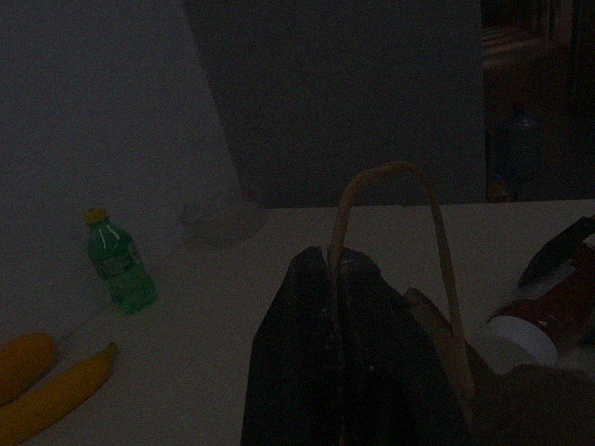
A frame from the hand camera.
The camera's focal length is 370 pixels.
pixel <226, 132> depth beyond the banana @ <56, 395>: 17 in.
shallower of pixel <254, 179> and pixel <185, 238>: Pixel <185, 238>.
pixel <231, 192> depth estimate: 32 in.
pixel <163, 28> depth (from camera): 26 in.
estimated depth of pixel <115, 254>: 20 in.
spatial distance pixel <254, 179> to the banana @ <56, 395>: 22 in.
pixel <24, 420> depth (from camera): 15 in.
